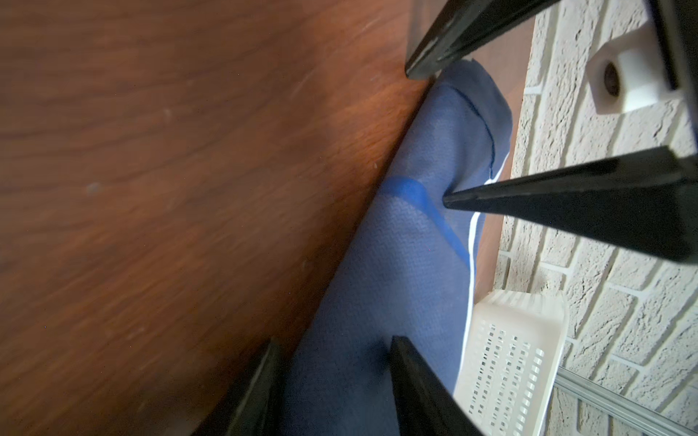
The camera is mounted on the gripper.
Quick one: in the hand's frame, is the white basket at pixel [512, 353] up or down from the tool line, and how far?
Down by 0.215 m.
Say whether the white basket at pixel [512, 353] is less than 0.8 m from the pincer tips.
Yes.
